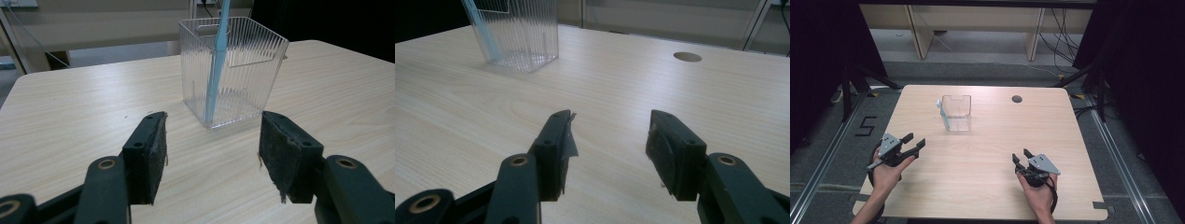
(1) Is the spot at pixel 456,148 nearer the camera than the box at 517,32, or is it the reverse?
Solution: The spot at pixel 456,148
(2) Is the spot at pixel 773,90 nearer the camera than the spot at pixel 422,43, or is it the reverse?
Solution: The spot at pixel 773,90
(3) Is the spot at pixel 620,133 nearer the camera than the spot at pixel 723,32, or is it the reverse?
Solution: The spot at pixel 620,133
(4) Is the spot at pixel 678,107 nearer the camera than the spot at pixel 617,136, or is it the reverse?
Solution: The spot at pixel 617,136
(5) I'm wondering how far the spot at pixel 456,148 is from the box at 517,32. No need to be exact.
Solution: Approx. 169 mm
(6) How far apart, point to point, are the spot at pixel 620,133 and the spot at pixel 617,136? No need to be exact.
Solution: Approx. 5 mm
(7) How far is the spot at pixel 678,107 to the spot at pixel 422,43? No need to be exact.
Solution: Approx. 500 mm
